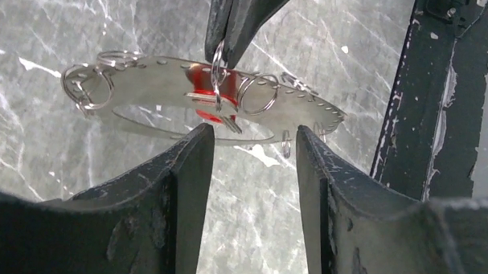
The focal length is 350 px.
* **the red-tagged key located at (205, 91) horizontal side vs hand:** left
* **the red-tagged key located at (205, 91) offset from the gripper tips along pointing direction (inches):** 0.7
